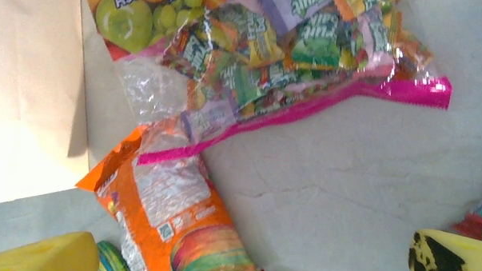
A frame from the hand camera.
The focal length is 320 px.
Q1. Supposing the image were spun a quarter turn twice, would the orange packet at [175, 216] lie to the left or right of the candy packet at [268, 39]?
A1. Right.

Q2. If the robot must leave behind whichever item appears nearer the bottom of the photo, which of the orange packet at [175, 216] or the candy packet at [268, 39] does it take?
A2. The candy packet.

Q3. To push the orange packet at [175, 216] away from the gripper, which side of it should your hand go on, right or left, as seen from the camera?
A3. Right.

